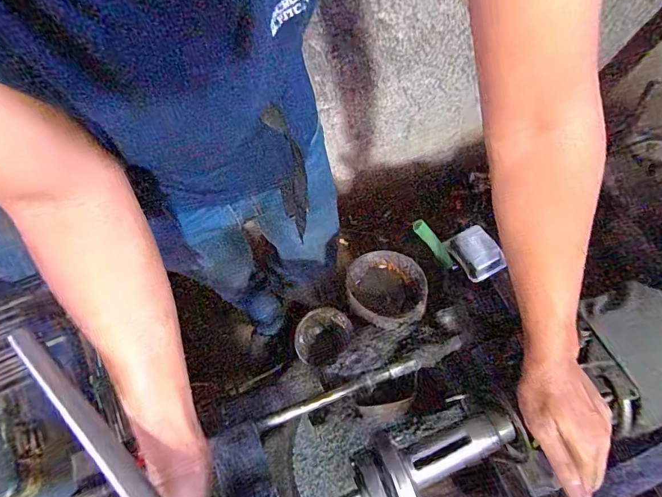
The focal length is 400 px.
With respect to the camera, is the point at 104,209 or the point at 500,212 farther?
the point at 500,212

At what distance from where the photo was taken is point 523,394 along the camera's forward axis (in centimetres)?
38.5

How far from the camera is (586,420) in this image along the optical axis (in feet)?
1.202

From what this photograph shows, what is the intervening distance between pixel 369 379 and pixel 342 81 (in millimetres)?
721

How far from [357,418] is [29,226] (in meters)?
0.877

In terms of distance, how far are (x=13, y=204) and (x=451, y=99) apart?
1.095 metres

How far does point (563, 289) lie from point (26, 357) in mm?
447

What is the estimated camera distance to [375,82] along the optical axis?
0.974 metres

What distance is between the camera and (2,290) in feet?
3.133

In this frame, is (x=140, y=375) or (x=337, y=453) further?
(x=337, y=453)

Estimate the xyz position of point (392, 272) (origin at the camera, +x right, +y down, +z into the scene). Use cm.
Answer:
(9.5, 3.7, 60.6)

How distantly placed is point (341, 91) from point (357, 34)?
0.141m

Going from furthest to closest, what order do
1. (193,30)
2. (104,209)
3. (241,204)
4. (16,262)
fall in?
(16,262) > (241,204) > (104,209) > (193,30)

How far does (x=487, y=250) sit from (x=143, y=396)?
49.9cm

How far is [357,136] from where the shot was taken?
112.0cm

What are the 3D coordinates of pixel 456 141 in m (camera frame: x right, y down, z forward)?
(0.414, -0.353, 1.307)

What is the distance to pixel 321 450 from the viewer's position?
3.215ft

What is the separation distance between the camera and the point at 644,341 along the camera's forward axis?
1.435ft

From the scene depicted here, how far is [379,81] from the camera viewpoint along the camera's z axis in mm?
976

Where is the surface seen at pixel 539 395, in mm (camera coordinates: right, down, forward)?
(199, 140, 373)

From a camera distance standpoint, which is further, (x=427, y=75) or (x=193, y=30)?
(x=427, y=75)

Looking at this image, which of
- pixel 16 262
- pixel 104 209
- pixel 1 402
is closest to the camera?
pixel 104 209

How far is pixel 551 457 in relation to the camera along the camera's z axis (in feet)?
1.171
